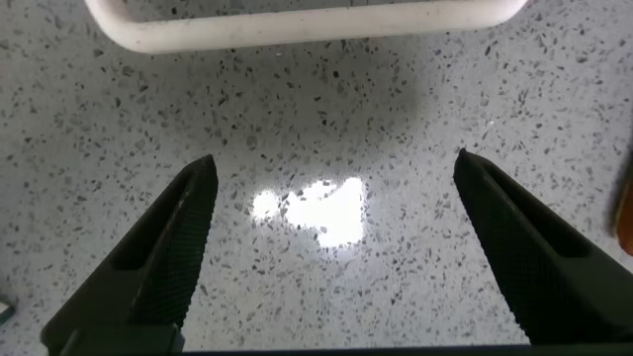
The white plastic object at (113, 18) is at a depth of 10.1 cm.
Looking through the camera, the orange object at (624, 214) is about 18.0 cm away.
